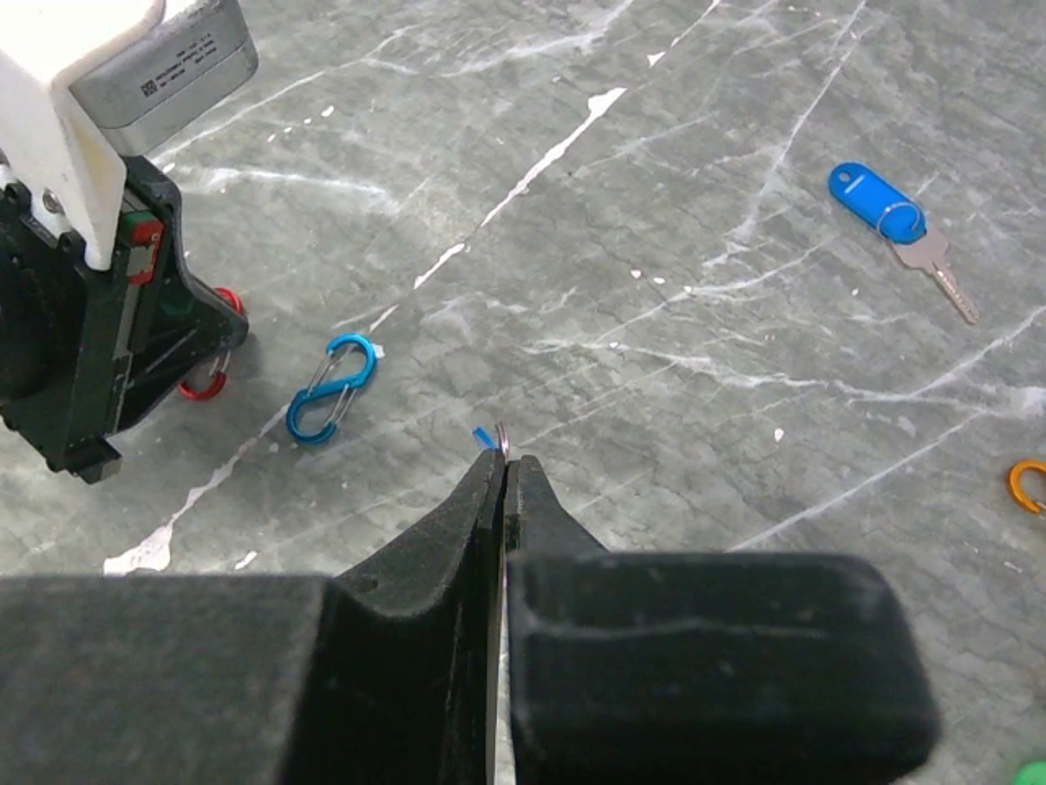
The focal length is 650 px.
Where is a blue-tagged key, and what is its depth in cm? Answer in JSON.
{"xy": [870, 197], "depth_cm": 29.0}
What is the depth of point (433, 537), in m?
0.093
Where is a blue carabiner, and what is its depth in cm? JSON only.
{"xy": [350, 385], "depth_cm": 27.8}
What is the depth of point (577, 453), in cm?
27.2
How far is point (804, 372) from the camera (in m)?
0.277
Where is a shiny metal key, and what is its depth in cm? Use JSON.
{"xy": [924, 254], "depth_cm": 28.7}
